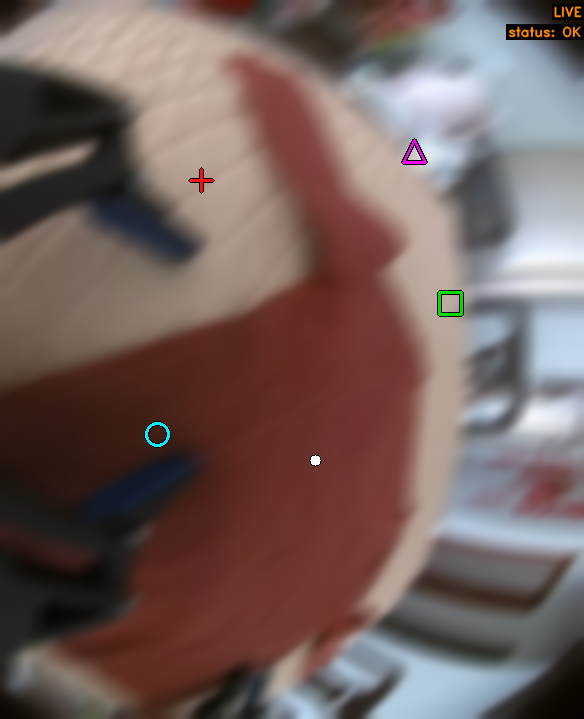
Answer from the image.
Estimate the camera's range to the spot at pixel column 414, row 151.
Roughly 35.7 centimetres.

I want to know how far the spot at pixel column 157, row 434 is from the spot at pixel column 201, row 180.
Roughly 13.2 centimetres.

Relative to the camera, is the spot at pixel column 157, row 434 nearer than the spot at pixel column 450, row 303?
Yes.

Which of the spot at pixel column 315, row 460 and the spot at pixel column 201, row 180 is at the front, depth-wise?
The spot at pixel column 201, row 180.

